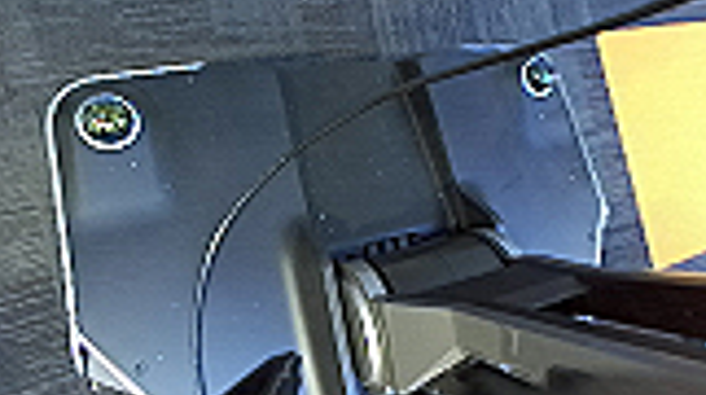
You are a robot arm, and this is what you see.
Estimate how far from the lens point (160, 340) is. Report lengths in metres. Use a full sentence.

From the lens, point (160, 340) is about 0.348 metres away.

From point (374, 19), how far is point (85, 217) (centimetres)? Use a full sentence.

The actual distance between point (374, 19) and point (85, 217) is close to 64.8 centimetres.

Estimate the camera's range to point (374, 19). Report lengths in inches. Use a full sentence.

The camera is separated from point (374, 19) by 31.3 inches.

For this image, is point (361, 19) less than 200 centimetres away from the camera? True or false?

True

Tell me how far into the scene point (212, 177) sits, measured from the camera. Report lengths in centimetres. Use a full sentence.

Point (212, 177) appears at a camera distance of 39.7 centimetres.

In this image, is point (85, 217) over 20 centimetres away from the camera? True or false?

True

